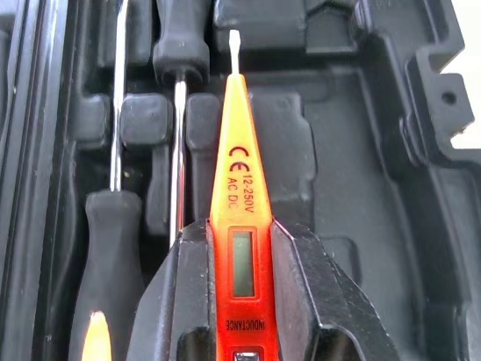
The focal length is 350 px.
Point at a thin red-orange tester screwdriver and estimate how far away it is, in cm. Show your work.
Pixel: (233, 175)
Opposite edges: (209, 222), (272, 219)
Span in pixels = √((272 − 209)² + (222 − 219)²) = 63 px
Physical span ≈ 1.7 cm
Depth = focal length × physical span ÷ span in pixels = 350 × 1.7 ÷ 63 = 9.4 cm
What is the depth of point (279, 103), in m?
0.122
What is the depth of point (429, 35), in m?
0.124
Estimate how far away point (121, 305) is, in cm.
10.6
